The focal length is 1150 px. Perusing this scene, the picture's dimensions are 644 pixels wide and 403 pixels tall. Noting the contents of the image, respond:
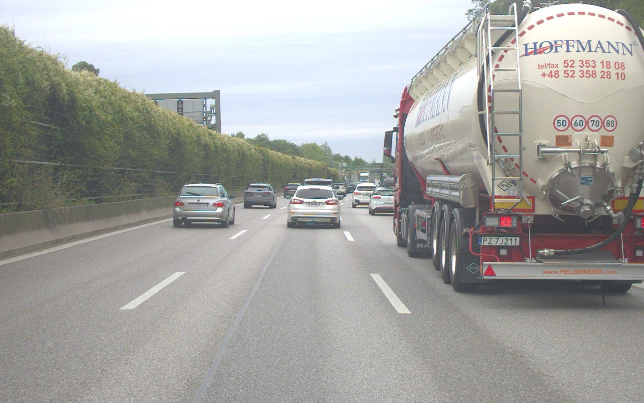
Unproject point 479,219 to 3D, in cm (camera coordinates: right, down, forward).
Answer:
(208, 29, 1499)

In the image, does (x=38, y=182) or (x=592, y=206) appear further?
(x=38, y=182)

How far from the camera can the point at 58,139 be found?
103 ft

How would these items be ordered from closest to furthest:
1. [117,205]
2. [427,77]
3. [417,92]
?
[427,77], [417,92], [117,205]

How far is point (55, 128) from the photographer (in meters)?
31.0

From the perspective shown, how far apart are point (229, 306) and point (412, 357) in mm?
4443

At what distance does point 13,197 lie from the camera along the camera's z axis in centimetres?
2593

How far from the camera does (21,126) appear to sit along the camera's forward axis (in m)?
26.8

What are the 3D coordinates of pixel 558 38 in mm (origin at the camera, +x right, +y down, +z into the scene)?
(2699, -1780, 12971)

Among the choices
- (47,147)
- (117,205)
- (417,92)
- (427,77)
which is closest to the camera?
(427,77)

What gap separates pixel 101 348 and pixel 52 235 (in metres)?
16.7

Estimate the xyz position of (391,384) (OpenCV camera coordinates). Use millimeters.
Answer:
(552, 1426, 8838)

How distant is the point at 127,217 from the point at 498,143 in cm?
2465

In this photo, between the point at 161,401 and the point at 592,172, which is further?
the point at 592,172

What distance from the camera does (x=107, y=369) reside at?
9.33m

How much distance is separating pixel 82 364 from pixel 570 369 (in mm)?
4042

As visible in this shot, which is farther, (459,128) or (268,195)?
(268,195)

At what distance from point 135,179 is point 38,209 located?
46.1ft

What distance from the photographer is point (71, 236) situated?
92.6 ft

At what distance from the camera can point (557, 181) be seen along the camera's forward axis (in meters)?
13.2

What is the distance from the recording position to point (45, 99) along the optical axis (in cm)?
2785

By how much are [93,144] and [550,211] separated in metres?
23.6

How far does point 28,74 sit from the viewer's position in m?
26.3
